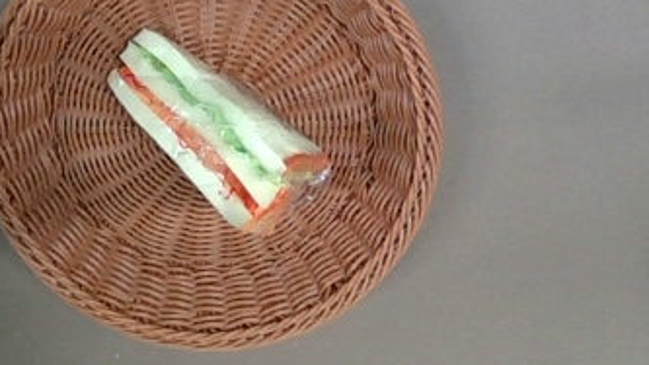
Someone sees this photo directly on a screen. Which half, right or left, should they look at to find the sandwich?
Left

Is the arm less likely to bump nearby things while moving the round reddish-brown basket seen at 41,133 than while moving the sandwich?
No

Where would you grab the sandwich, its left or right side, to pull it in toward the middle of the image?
Right

